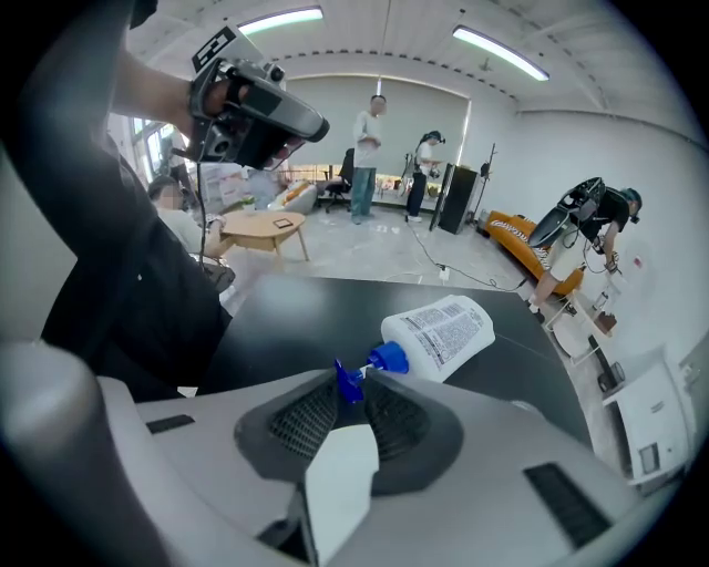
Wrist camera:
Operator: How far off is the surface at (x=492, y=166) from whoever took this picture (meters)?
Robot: 2.302 meters.
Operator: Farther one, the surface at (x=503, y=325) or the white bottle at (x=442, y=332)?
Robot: The surface at (x=503, y=325).
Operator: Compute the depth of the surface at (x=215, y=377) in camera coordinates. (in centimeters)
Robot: 12.9 centimeters.
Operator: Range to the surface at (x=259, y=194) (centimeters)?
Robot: 257.9 centimeters.
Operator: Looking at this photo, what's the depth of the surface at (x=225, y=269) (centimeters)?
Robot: 124.5 centimeters.
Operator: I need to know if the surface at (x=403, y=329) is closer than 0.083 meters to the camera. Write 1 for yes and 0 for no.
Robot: 0
